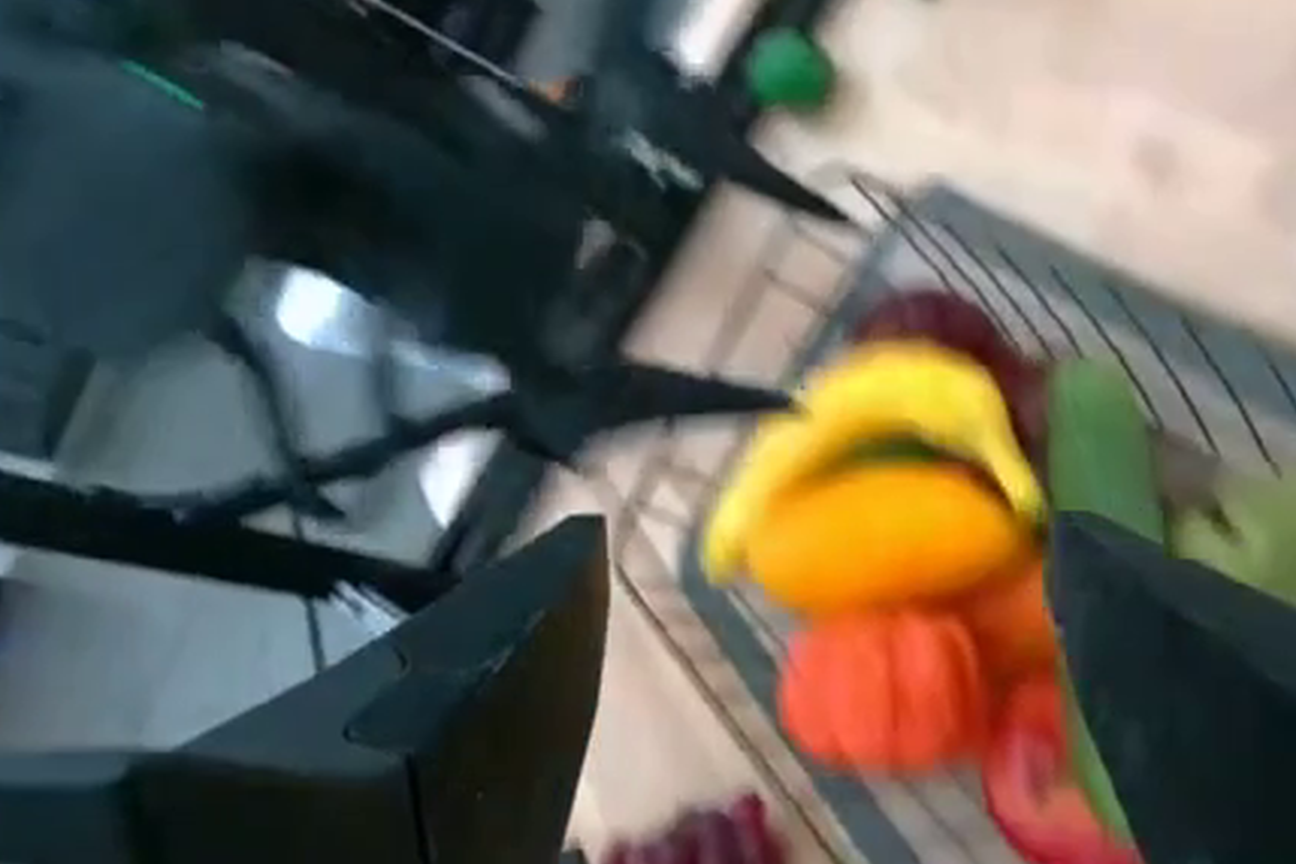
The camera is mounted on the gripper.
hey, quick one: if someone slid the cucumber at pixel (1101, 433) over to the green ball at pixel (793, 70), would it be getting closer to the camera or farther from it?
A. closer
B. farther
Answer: B. farther
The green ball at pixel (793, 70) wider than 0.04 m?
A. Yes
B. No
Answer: A. Yes
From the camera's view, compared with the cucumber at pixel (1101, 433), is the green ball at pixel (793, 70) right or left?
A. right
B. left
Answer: B. left
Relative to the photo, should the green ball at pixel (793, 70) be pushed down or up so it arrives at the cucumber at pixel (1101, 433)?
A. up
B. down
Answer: B. down
